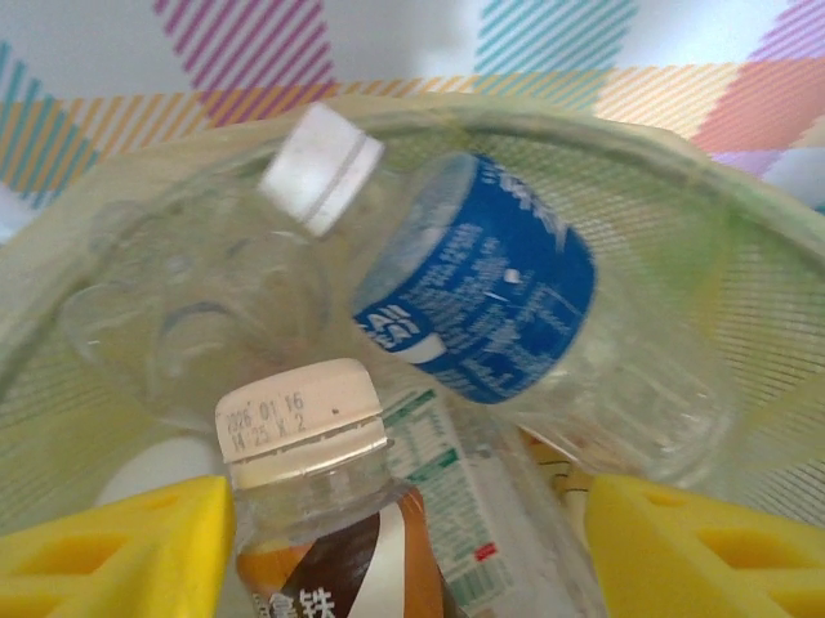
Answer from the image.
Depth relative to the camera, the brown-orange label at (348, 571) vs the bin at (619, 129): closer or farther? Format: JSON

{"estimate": "closer"}

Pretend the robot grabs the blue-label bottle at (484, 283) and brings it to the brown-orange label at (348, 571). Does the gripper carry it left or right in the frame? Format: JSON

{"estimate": "left"}

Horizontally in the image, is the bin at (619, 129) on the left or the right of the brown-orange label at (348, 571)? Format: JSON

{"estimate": "right"}

